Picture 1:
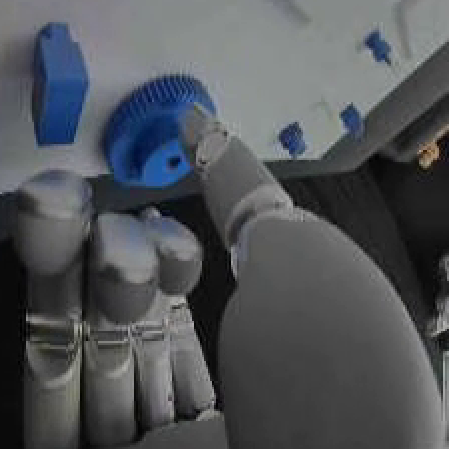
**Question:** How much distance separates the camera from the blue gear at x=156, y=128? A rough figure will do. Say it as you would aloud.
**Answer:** twelve centimetres

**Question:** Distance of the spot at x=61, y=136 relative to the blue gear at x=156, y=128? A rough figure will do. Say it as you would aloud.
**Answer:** five centimetres

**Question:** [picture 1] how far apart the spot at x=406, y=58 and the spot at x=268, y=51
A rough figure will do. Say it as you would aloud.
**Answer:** twenty centimetres

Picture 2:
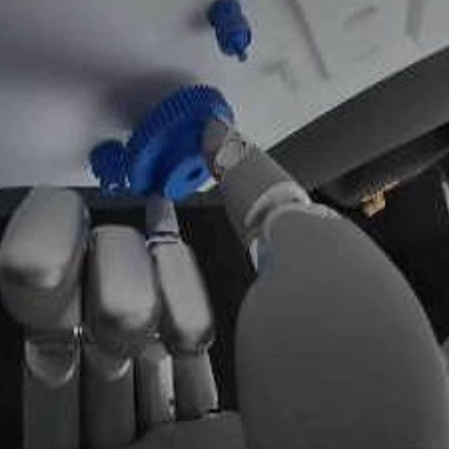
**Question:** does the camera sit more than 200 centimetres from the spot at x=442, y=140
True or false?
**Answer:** false

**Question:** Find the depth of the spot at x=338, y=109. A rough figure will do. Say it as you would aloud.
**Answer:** twenty-five centimetres

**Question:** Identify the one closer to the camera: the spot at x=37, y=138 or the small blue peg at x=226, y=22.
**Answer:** the small blue peg at x=226, y=22

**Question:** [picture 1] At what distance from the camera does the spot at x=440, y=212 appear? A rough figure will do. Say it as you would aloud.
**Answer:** two hundred thirty-seven centimetres

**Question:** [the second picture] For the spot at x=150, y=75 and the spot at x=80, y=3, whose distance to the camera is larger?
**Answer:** the spot at x=150, y=75

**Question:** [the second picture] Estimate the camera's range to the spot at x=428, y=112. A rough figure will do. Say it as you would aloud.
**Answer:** thirty-five centimetres

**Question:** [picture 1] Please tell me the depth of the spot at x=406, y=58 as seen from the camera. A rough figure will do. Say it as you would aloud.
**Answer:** twenty-three centimetres

